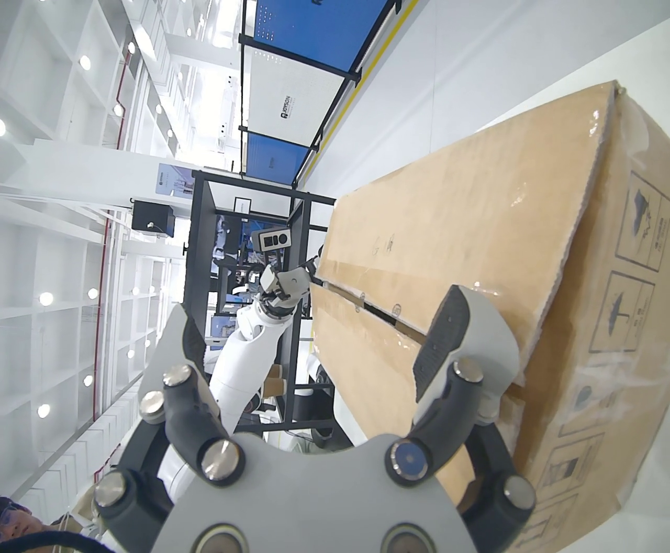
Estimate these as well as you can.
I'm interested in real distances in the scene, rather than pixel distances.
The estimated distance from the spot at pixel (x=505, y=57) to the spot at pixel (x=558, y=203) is 1303mm.
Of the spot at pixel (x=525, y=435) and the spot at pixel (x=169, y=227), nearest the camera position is the spot at pixel (x=525, y=435).
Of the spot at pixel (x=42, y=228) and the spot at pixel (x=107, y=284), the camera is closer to the spot at pixel (x=42, y=228).
